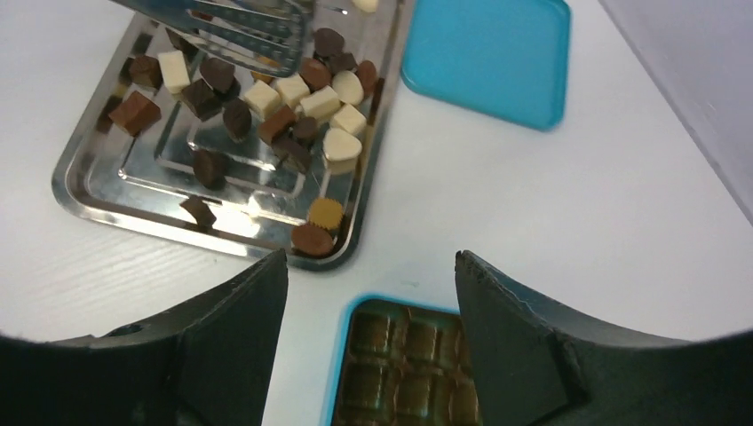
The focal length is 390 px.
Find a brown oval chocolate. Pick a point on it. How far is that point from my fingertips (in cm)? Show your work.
Where the fingertips would meet: at (370, 257), depth ≈ 15.0 cm
Brown oval chocolate: at (309, 237), depth ≈ 32.8 cm
Forward = object depth - fingertip depth = 32.8 - 15.0 = 17.8 cm
Right of the fingertips ≈ -5.4 cm
Down from the fingertips ≈ 0.3 cm
Distance = sqrt(forward^2 + right^2 + down^2) = sqrt(17.8^2 + (-5.4)^2 + 0.3^2) = 18.6 cm
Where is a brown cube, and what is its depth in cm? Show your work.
Position in the image: (137, 114)
Opposite edges: (121, 128), (150, 101)
Size in the image = sqrt((150 - 121)^2 + (128 - 101)^2) = 40 px
Actual size ≈ 3.4 cm
Depth = focal length * actual size / size in the image = 390 * 3.4 / 40 = 33.1 cm
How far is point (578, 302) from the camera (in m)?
0.371
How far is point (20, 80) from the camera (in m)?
0.338
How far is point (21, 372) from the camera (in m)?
0.041
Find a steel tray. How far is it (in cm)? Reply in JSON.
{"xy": [123, 181], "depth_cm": 32.9}
